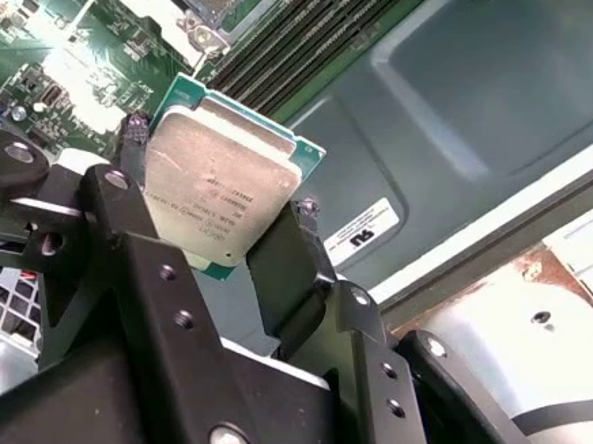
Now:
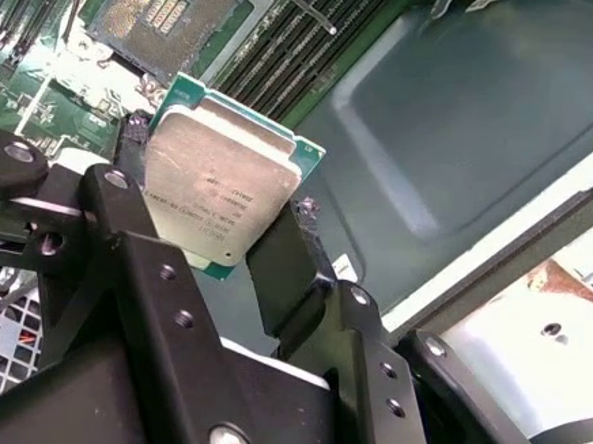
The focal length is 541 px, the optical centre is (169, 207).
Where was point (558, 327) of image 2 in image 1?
[547, 316]
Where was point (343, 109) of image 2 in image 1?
[382, 66]
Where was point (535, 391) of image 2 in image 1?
[521, 374]
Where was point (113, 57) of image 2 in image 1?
out of view
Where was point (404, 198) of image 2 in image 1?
[452, 146]
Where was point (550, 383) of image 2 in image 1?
[536, 367]
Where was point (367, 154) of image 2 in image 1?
[410, 107]
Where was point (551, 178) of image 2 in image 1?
out of view
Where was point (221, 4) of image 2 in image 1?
out of view
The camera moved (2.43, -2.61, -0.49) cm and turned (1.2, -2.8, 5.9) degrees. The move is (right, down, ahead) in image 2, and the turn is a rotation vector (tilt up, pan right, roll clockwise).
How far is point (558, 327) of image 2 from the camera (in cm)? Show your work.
Same point in image 1: (547, 316)
Lens distortion: too large to triangulate
Estimated depth ~ 35.5 cm
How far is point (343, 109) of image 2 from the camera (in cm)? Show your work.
Same point in image 1: (382, 66)
Lens distortion: small
Corrected for the turn = (382, 66) rotated by (-1.2, 2.8, -5.9) degrees = (396, 53)
Disparity in y = 53 - 109 = -56 px
Pixels from centre = 53 - 207 = -154 px
Depth = (focal length * move down - pixels from centre * move ahead) / disparity = (541 * (-2.61) - (-154) * (-0.49)) / (-56) = (-1412.01 - 75.46) / (-56) = -1487.47 / (-56) = 26.6 cm
